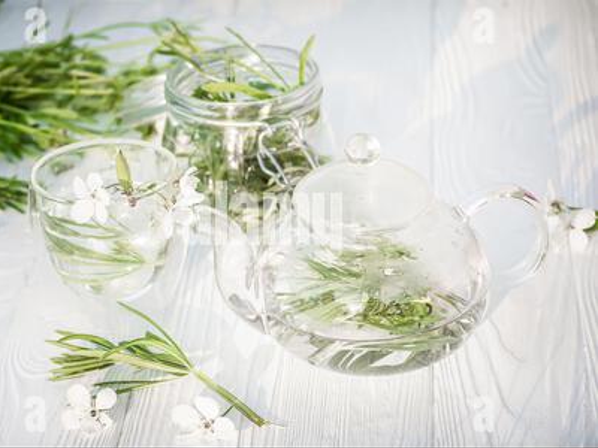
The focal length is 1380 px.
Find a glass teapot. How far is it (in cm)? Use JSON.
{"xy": [367, 266], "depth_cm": 75.8}
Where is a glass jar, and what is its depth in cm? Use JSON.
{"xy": [247, 133], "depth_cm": 86.4}
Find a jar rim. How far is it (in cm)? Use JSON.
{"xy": [241, 103], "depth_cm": 85.3}
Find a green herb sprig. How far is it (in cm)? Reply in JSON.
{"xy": [138, 360], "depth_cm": 78.2}
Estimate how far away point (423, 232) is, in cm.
77.3
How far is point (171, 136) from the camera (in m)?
0.90
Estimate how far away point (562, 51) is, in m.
1.15
